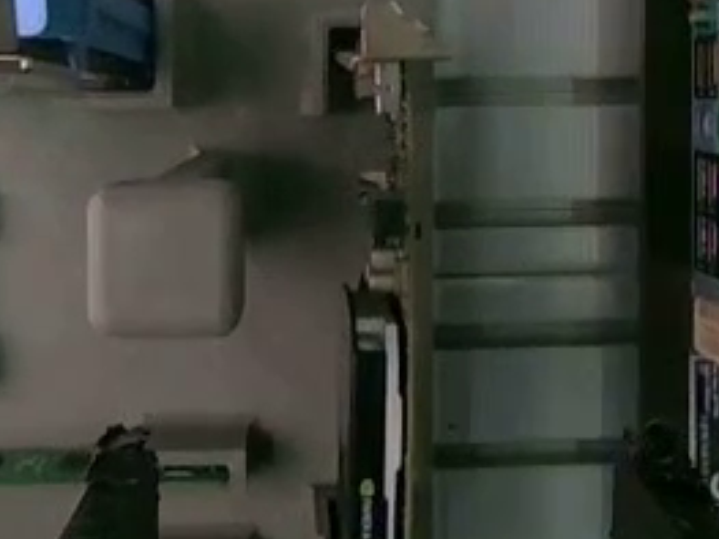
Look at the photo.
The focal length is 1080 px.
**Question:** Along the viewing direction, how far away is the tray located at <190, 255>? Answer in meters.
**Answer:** 0.204 m

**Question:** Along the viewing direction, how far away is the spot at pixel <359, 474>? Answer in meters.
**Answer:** 0.281 m

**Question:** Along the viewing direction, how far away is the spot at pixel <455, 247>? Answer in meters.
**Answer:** 0.354 m

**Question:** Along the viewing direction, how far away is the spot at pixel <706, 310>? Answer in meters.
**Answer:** 0.330 m

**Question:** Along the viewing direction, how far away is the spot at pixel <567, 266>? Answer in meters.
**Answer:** 0.357 m

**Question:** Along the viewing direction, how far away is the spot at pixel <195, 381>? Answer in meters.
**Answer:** 0.351 m

